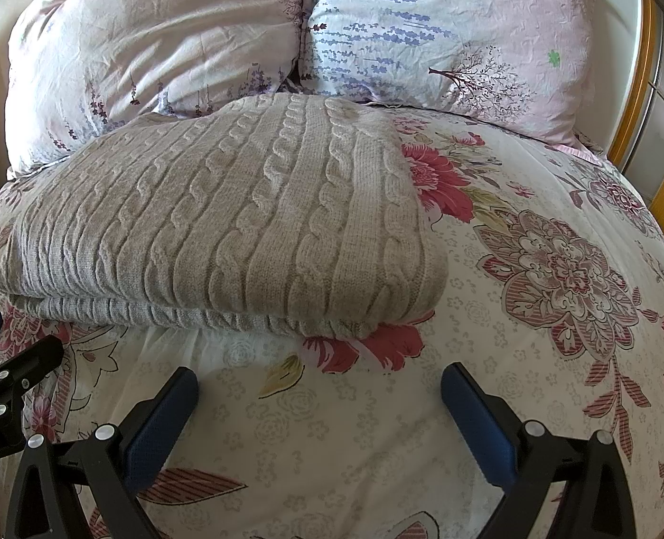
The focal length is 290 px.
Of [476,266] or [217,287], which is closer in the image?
[217,287]

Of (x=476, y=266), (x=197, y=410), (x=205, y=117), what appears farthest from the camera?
(x=205, y=117)

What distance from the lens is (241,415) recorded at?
9.2cm

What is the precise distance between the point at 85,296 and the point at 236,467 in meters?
0.100

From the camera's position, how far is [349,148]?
0.135 metres

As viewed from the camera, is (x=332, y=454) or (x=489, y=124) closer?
(x=332, y=454)

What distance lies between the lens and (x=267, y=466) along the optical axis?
8.1 cm

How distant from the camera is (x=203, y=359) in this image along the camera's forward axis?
10.6cm

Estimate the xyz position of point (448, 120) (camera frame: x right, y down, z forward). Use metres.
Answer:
(0.140, -0.180, 0.300)

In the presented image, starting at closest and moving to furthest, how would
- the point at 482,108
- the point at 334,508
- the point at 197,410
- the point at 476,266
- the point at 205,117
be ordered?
1. the point at 334,508
2. the point at 197,410
3. the point at 476,266
4. the point at 205,117
5. the point at 482,108

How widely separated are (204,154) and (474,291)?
0.487 feet

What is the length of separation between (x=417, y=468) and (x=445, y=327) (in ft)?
0.202

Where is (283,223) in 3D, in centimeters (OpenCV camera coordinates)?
(-1.7, -1.6, 10.0)

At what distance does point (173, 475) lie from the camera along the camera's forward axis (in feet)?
0.248

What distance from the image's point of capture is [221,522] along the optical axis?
0.065 meters

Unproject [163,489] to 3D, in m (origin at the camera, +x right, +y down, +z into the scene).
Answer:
(-0.061, 0.080, 0.071)

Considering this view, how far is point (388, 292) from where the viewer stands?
0.085 m

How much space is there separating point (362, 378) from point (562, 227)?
206 mm

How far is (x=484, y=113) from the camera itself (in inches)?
11.64

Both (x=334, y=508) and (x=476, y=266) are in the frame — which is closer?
(x=334, y=508)

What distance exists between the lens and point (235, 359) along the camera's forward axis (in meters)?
0.107

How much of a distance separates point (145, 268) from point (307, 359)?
2.75 inches

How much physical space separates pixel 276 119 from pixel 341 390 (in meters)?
0.157
